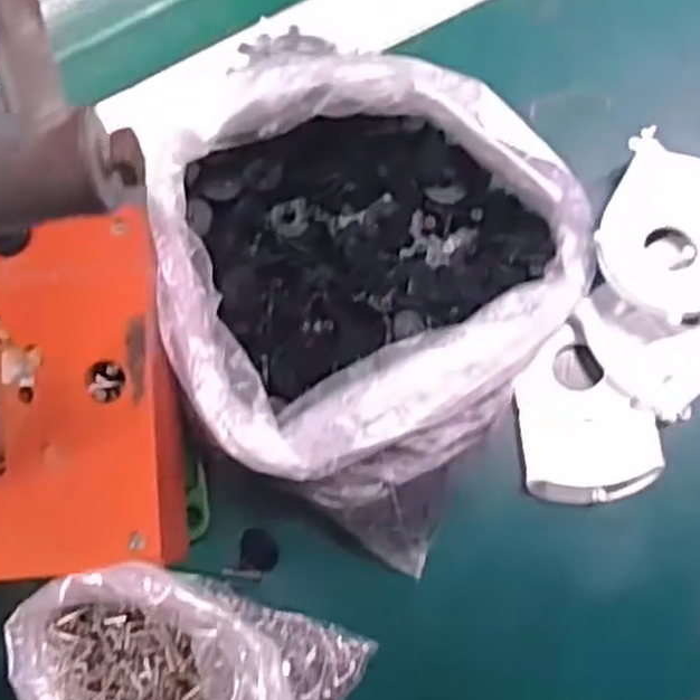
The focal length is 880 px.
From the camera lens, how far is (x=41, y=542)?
13.67 inches

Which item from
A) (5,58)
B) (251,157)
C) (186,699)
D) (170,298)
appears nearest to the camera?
(5,58)

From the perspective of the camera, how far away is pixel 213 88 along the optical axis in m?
0.413

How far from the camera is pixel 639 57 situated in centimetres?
44.1

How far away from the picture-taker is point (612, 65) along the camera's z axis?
17.43 inches

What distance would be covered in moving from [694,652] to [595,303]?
162 millimetres

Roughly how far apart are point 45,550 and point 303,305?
15.8cm

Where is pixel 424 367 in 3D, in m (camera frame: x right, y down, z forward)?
(0.032, 0.008, 0.378)

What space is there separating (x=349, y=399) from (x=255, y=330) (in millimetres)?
63

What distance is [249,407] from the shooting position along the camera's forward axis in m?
0.371

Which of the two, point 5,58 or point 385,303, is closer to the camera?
point 5,58

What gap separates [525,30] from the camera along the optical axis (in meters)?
0.450

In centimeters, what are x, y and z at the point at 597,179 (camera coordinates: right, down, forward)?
(11.9, -8.1, 43.4)

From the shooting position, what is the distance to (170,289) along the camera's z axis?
38.0 centimetres

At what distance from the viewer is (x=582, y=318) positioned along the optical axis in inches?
16.27

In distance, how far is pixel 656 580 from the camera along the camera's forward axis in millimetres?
393

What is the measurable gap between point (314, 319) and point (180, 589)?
144 mm

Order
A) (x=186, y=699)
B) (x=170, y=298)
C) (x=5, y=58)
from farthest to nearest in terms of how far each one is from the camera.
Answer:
1. (x=170, y=298)
2. (x=186, y=699)
3. (x=5, y=58)

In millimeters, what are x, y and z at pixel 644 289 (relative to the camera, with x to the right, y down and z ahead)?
(130, -26, 398)

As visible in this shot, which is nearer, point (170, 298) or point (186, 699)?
point (186, 699)

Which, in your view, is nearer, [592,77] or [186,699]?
[186,699]

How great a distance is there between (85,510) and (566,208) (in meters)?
0.245

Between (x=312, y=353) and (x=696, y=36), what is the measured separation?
0.240 meters
